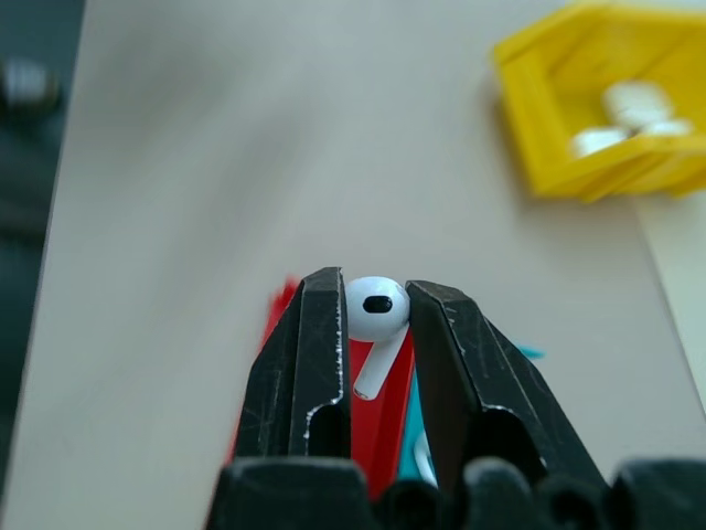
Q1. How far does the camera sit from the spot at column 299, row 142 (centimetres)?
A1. 29.3cm

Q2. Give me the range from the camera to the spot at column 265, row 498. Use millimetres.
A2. 46mm

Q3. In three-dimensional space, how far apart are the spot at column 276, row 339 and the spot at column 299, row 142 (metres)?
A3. 0.242m

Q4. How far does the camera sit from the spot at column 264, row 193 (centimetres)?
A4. 27.0cm

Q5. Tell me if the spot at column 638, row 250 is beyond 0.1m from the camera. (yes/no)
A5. Yes

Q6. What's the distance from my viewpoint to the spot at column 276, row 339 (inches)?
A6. 2.8in

